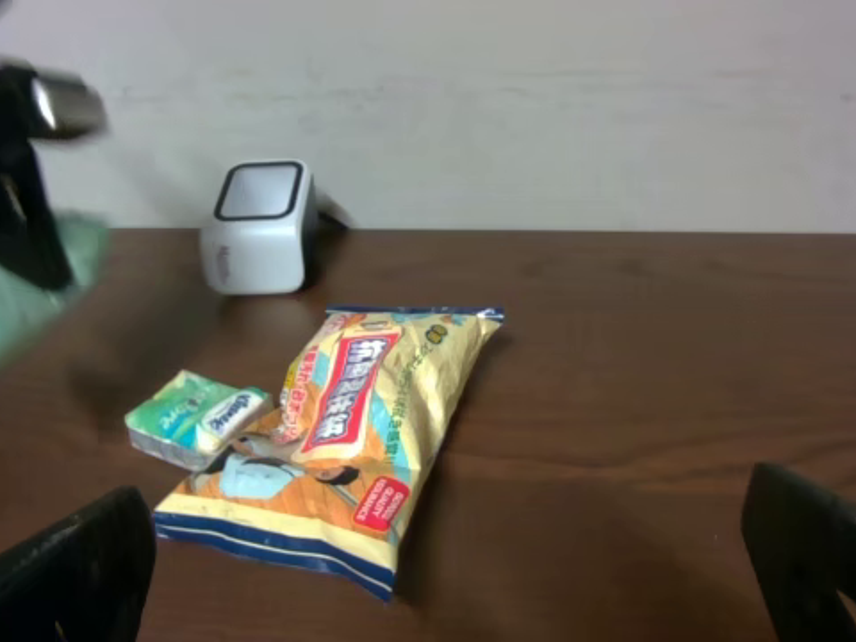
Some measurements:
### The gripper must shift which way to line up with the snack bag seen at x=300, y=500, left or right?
left

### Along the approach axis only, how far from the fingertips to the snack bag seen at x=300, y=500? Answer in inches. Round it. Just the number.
5

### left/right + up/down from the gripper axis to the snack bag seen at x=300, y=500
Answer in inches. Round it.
left by 2 / down by 4

